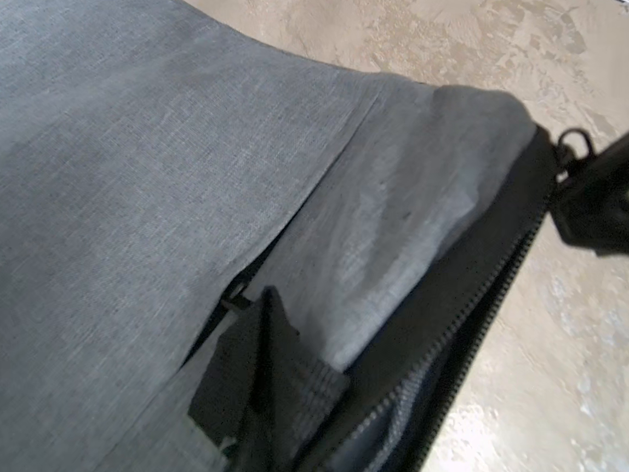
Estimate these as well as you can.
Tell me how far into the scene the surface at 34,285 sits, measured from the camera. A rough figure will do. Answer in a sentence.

The estimated depth of the surface at 34,285 from the camera is 14 cm.

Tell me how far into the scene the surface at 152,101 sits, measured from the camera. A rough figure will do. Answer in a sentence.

The estimated depth of the surface at 152,101 from the camera is 18 cm.

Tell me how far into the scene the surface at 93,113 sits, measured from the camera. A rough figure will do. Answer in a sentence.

The estimated depth of the surface at 93,113 from the camera is 17 cm.

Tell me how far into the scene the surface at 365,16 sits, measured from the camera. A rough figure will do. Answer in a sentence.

The estimated depth of the surface at 365,16 from the camera is 26 cm.

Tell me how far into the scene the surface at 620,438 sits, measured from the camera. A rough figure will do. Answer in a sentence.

The estimated depth of the surface at 620,438 from the camera is 19 cm.

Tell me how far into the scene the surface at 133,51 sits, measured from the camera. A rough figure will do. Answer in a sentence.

The estimated depth of the surface at 133,51 from the camera is 19 cm.

